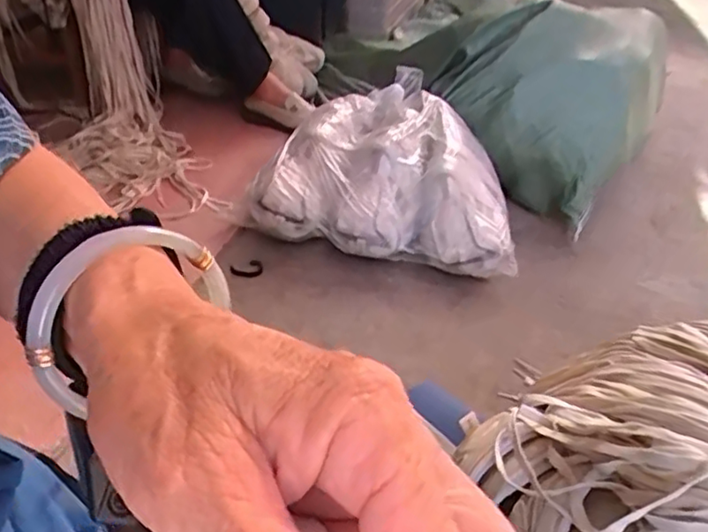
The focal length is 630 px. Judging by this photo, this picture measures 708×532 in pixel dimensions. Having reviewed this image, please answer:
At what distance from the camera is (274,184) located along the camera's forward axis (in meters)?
1.13

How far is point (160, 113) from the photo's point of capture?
161.3cm

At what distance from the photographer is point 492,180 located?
1.20 meters

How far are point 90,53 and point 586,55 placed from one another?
1.20 meters

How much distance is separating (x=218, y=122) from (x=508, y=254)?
0.85m

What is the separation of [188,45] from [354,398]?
5.425ft

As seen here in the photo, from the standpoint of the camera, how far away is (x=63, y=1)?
1443 millimetres

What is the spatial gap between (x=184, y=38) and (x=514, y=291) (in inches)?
42.47

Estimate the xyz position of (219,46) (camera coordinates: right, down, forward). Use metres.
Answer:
(-0.343, -0.559, 1.601)

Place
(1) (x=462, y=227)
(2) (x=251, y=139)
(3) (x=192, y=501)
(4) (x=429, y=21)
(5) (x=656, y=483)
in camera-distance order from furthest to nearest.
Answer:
(4) (x=429, y=21)
(2) (x=251, y=139)
(1) (x=462, y=227)
(5) (x=656, y=483)
(3) (x=192, y=501)

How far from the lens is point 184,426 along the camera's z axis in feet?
0.44

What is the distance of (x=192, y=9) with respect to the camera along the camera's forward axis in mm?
1583

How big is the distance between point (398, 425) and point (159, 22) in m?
1.69

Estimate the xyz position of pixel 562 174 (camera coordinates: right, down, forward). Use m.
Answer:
(0.398, -0.174, 1.198)

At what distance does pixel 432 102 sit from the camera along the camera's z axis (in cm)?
131.5

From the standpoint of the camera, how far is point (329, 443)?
136mm

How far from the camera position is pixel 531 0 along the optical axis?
5.970 ft

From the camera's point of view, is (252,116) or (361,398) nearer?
(361,398)

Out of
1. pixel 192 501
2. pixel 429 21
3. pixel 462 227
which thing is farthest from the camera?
pixel 429 21

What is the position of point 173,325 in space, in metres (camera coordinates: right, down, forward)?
(-0.044, 0.015, 0.154)

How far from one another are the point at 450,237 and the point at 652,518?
2.589 feet

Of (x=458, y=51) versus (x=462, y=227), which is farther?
(x=458, y=51)
